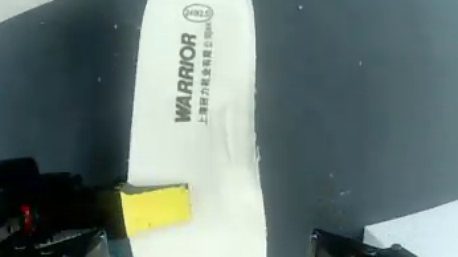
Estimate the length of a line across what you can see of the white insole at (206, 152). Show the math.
Real span ~ 7.1 cm
Edges: (130, 156), (256, 150)
Span in pixels = sqrt((256 - 130)**2 + (156 - 150)**2) = 126 px
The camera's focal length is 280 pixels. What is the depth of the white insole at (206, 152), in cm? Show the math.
Distance from the camera = focal length * real span / span in pixels = 280 * 7.1 / 126 = 15.8 cm
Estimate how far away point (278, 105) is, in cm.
33.4
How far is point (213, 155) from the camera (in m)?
0.156
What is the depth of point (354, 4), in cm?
30.8
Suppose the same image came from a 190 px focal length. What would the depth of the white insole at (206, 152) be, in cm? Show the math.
Distance from the camera = focal length * real span / span in pixels = 190 * 7.1 / 126 = 10.7 cm
